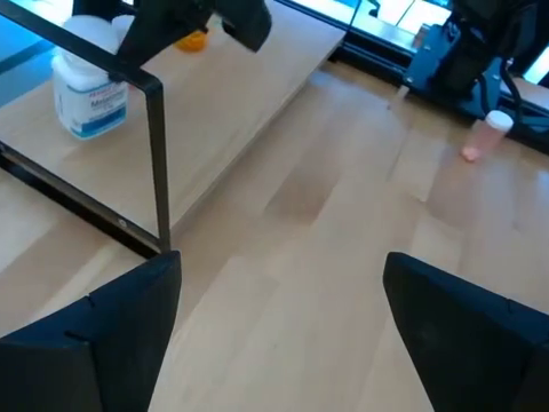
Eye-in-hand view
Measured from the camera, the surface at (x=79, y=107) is 27.2 cm away.
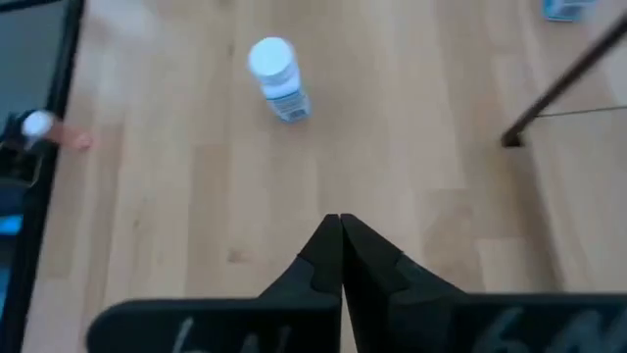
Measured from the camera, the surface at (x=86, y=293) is 33.9 cm away.
